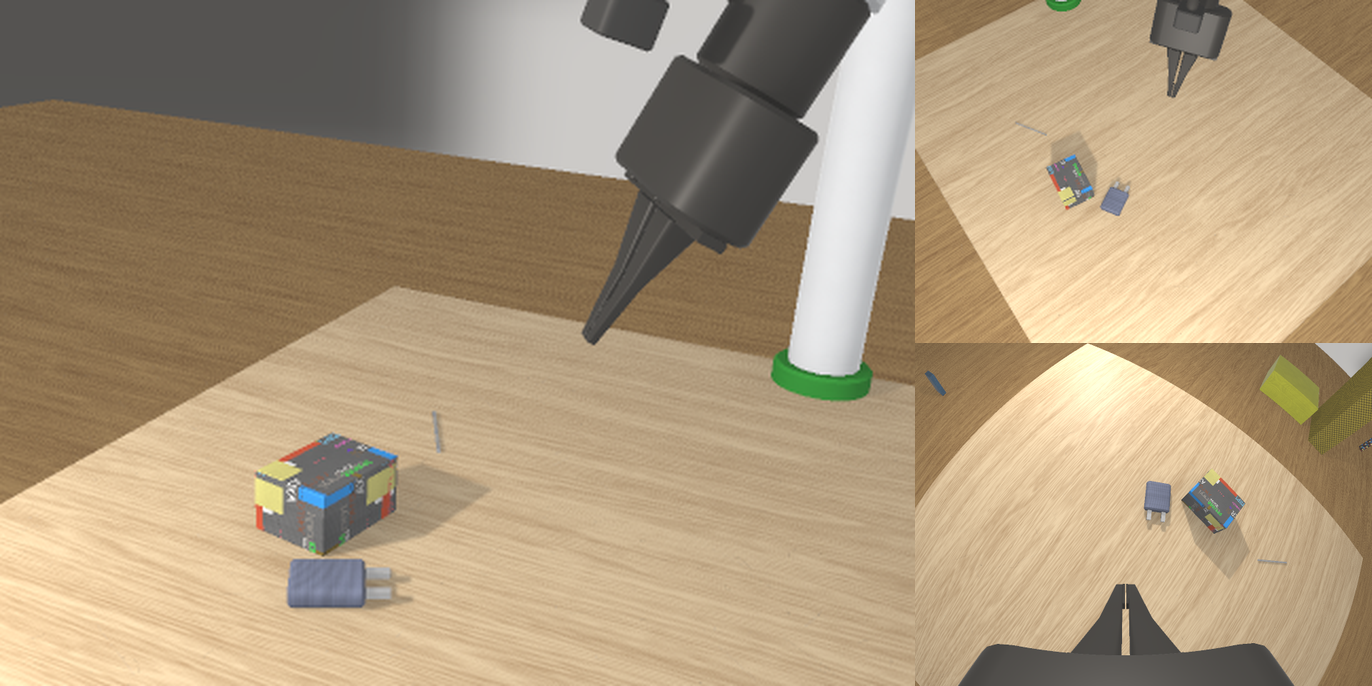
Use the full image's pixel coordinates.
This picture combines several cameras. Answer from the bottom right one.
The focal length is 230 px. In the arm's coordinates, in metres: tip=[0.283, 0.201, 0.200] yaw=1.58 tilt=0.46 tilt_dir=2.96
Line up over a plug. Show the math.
Plug: at (1157, 498)
Spot straight below the gripper: (1113, 580)
Error right in the image ≈ 0.065 m
Error up in the image ≈ 0.120 m
Image right, in the arm's axes = (cos(yaw), sin(yaw)) = (cos(1.58), sin(1.58)) = (-0.009, 1.000)
Image up, in the arm's axes = (-sin(yaw), cos(yaw)) = (-1.000, -0.009)
Move = error right * image right + error up * image up = 0.065 * (-0.009, 1.000) + 0.120 * (-1.000, -0.009) = (-0.121, 0.064) m
Goal = tip + move = (0.283, 0.201) + (-0.121, 0.064) = (0.162, 0.265) m
Distance to move = sqrt((-0.121)^2 + 0.064^2) = 0.137 m
Lined up before the move (within 0.02 m)? 0.137 >= 0.02, so no
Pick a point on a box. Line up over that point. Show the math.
Box: at (1213, 501)
Spot straight below the gripper: (1113, 580)
Error right in the image ≈ 0.145 m
Error up in the image ≈ 0.110 m
Image right, in the arm's axes = (cos(yaw), sin(yaw)) = (cos(1.58), sin(1.58)) = (-0.009, 1.000)
Image up, in the arm's axes = (-sin(yaw), cos(yaw)) = (-1.000, -0.009)
Move = error right * image right + error up * image up = 0.145 * (-0.009, 1.000) + 0.110 * (-1.000, -0.009) = (-0.111, 0.144) m
Goal = tip + move = (0.283, 0.201) + (-0.111, 0.144) = (0.172, 0.345) m
Distance to move = sqrt((-0.111)^2 + 0.144^2) = 0.182 m
Lined up before the move (within 0.02 m)? 0.182 >= 0.02, so no
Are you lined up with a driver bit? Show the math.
Driver bit: at (1272, 561)
Spot straight below the gripper: (1113, 580)
Error right in the image ≈ 0.284 m
Error up in the image ≈ 0.016 m
Image right, in the arm's axes = (cos(yaw), sin(yaw)) = (cos(1.58), sin(1.58)) = (-0.009, 1.000)
Image up, in the arm's axes = (-sin(yaw), cos(yaw)) = (-1.000, -0.009)
Move = error right * image right + error up * image up = 0.284 * (-0.009, 1.000) + 0.016 * (-1.000, -0.009) = (-0.019, 0.284) m
Goal = tip + move = (0.283, 0.201) + (-0.019, 0.284) = (0.264, 0.485) m
Distance to move = sqrt((-0.019)^2 + 0.284^2) = 0.285 m
Lined up (within 0.02 m)? 0.285 >= 0.02, so no
